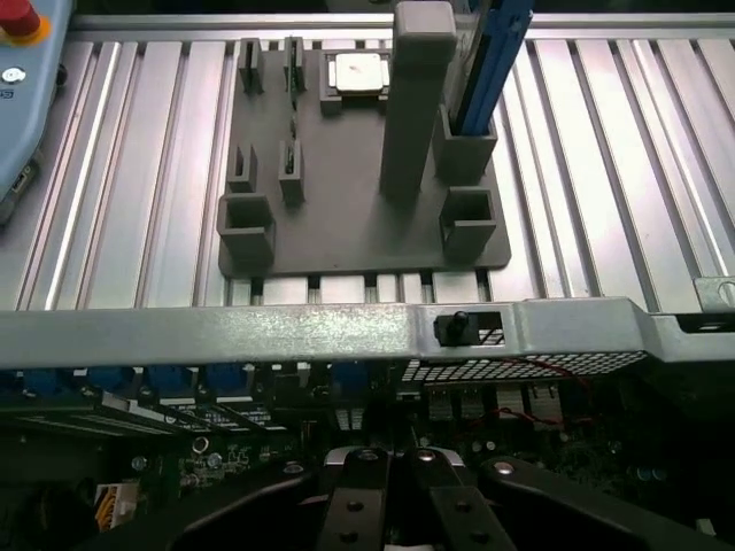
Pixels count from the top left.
farther from lens, pixel (263, 342) or pixel (399, 72)	Pixel (399, 72)
pixel (326, 379) distance from pixel (141, 448)	16cm
pixel (57, 25) distance from viewpoint	37cm
pixel (141, 448) distance from lens	25cm
further back: pixel (640, 271) or pixel (734, 382)	Pixel (640, 271)
pixel (326, 379) distance from viewpoint	16cm
pixel (263, 342) / pixel (734, 382) distance	19cm
